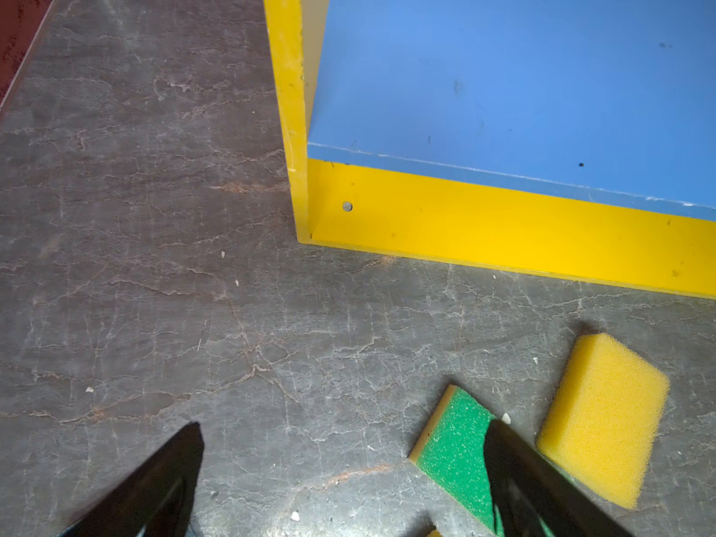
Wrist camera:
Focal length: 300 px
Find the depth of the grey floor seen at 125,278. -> Approximately 25.7 centimeters.
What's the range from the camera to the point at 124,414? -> Approximately 23.2 centimeters.
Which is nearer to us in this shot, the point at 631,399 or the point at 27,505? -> The point at 27,505.
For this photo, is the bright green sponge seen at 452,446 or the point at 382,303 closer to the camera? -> The bright green sponge seen at 452,446.
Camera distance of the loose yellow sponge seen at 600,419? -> Approximately 26.0 centimeters.
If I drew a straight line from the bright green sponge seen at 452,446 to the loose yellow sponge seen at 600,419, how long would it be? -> Approximately 12.7 centimeters.
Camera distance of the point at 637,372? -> Approximately 27.5 centimeters.
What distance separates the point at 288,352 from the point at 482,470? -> Approximately 17.7 centimeters.
